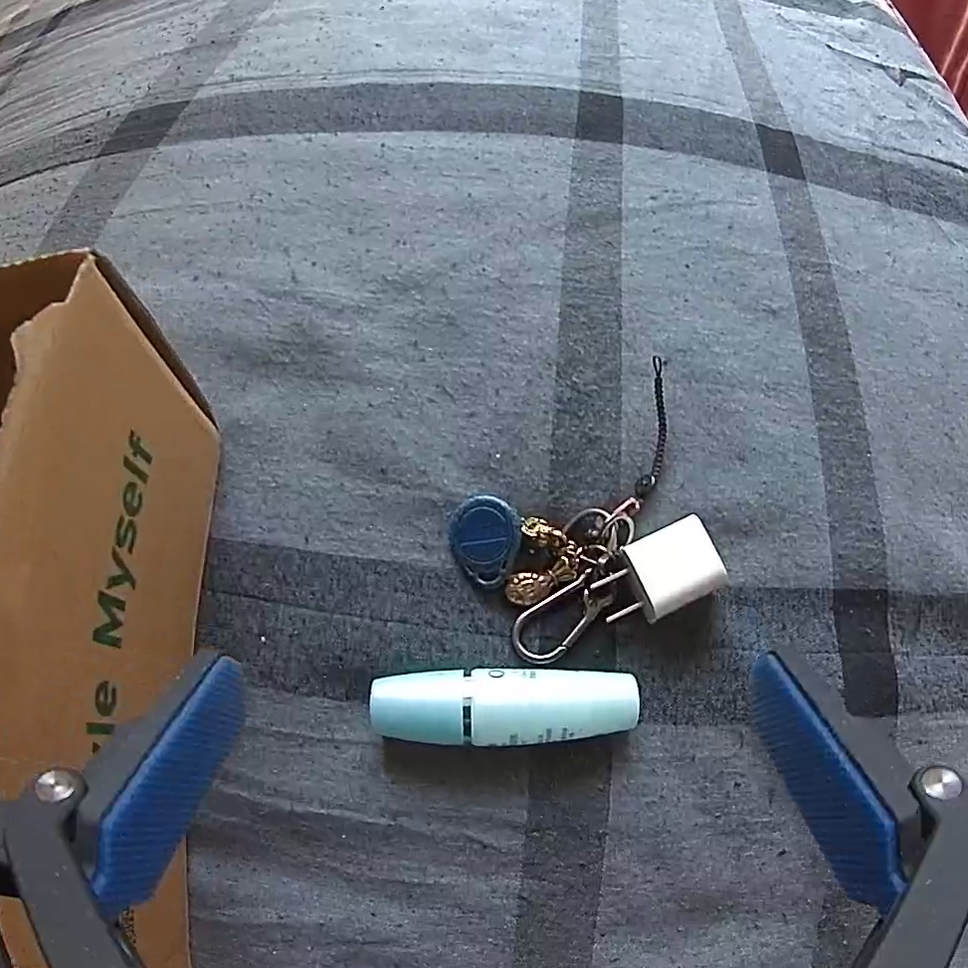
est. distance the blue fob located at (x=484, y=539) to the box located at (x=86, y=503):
13.5cm
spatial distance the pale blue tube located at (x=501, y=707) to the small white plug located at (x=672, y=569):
7.3cm
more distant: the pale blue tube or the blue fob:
the blue fob
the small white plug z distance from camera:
20.2cm
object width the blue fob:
2.7cm
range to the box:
13.9cm
